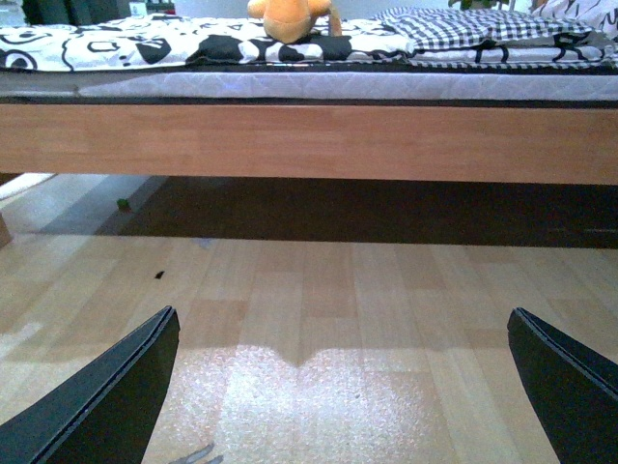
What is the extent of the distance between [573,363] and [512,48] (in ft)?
3.21

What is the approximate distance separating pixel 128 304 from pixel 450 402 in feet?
2.41

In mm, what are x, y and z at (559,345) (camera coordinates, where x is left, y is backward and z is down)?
(-55, -84, 24)

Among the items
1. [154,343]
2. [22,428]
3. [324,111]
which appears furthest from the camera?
[324,111]

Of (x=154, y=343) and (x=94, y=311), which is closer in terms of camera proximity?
(x=154, y=343)

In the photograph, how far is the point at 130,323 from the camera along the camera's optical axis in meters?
0.86

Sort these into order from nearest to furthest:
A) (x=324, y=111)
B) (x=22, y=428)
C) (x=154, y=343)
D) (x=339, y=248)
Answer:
(x=22, y=428), (x=154, y=343), (x=324, y=111), (x=339, y=248)

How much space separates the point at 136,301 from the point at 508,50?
40.67 inches

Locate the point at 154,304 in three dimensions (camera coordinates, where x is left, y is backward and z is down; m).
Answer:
(0.369, -0.916, 0.164)

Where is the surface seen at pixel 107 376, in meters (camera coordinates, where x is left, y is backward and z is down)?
(0.039, -0.074, 0.027)

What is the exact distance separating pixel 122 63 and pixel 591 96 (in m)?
1.03

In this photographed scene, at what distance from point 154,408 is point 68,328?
0.92 m

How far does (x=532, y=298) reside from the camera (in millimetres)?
934

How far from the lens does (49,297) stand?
0.93 meters

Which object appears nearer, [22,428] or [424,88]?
[22,428]

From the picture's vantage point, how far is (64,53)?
0.83 m

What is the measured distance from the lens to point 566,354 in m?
0.08

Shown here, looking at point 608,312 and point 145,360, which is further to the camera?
point 608,312

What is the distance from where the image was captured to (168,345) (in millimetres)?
93

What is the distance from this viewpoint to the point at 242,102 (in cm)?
85.8

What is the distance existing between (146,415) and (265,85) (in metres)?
0.84

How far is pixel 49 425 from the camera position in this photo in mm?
63

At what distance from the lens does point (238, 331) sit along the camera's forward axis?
85.0 cm
